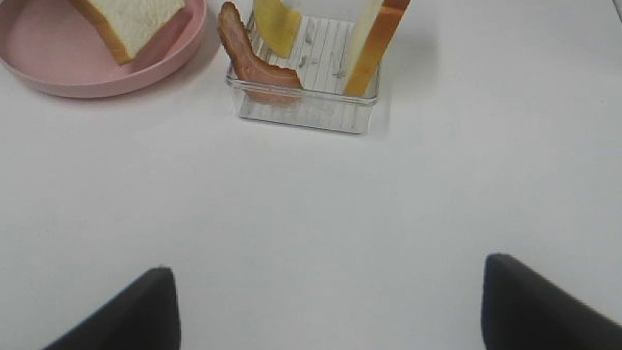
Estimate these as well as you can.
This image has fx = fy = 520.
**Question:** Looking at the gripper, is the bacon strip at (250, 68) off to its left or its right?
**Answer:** left

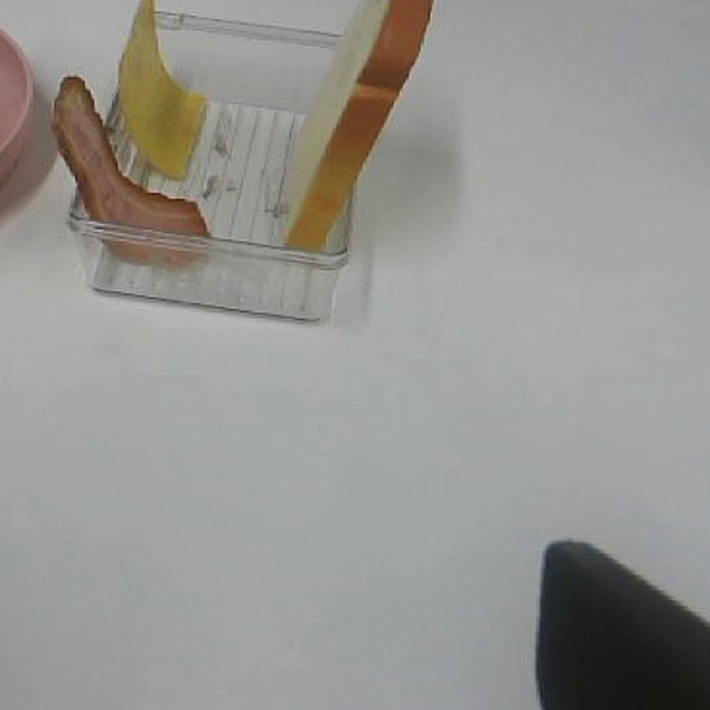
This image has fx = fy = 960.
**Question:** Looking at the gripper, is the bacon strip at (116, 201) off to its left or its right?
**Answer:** left

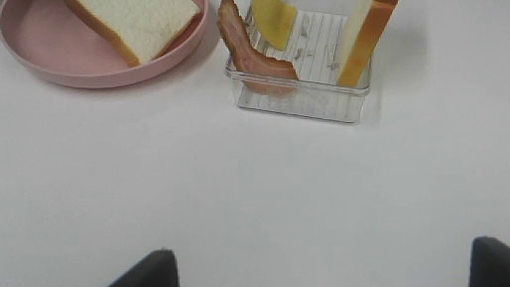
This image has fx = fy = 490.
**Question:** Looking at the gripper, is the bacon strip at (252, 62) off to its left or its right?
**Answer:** left

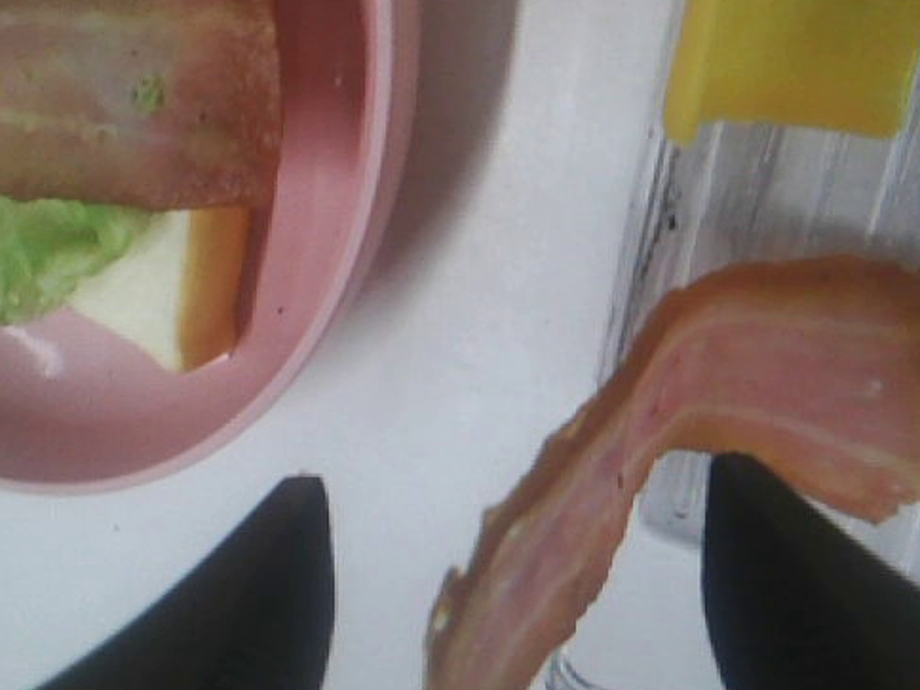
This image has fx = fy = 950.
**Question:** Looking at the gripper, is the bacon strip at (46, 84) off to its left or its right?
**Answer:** left

